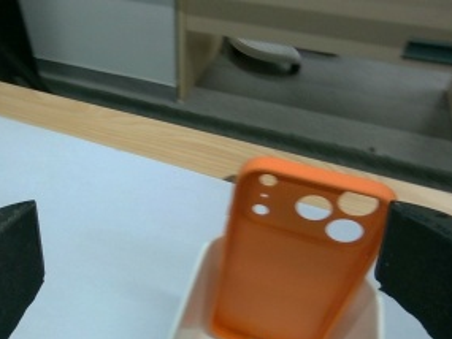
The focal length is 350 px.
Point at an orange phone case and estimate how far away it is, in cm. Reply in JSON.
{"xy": [300, 249], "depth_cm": 18.5}
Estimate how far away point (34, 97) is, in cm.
52.6
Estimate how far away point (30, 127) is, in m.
0.440
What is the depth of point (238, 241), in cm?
19.5
